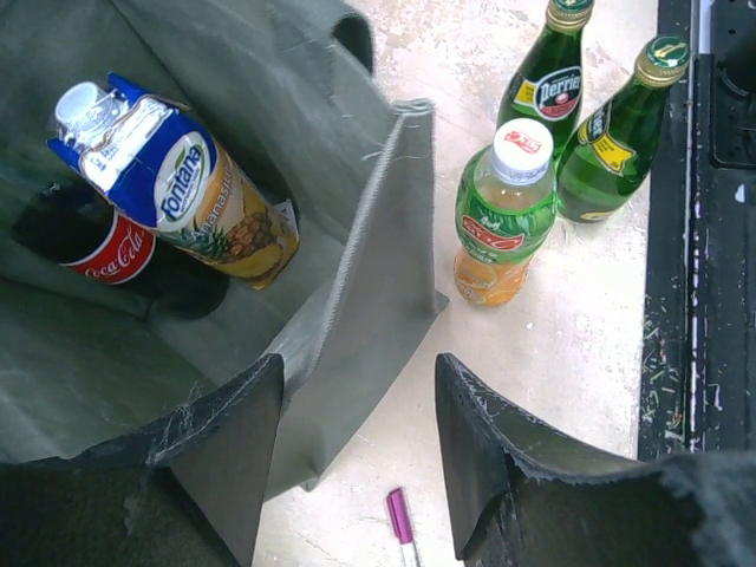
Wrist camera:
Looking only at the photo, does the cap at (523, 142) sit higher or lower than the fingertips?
Higher

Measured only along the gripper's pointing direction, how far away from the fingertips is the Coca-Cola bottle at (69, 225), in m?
0.149 metres

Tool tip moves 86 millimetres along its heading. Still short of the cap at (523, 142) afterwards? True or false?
True

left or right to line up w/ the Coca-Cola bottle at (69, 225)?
Left

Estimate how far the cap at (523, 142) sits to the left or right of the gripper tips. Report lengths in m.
Right 0.080 metres

